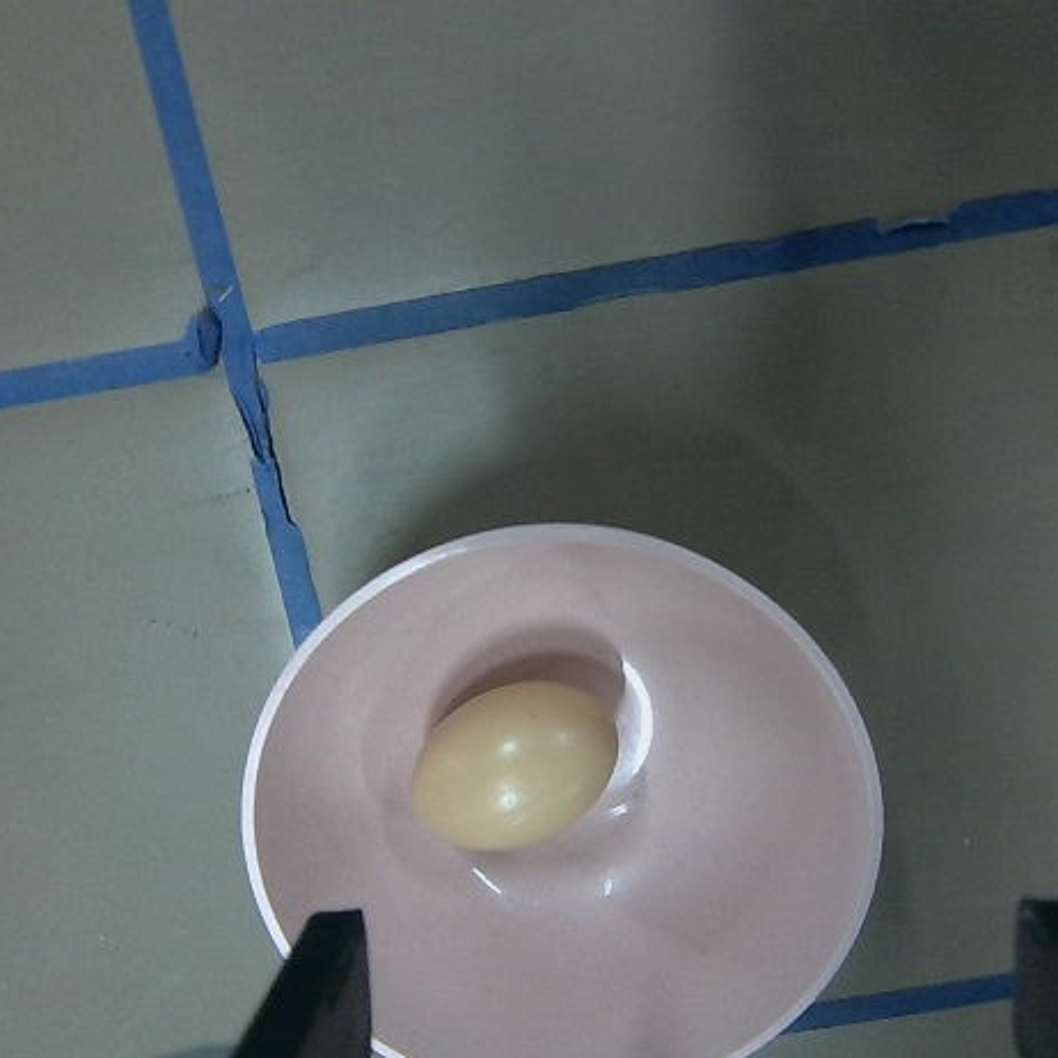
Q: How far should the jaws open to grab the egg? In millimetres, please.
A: 52 millimetres
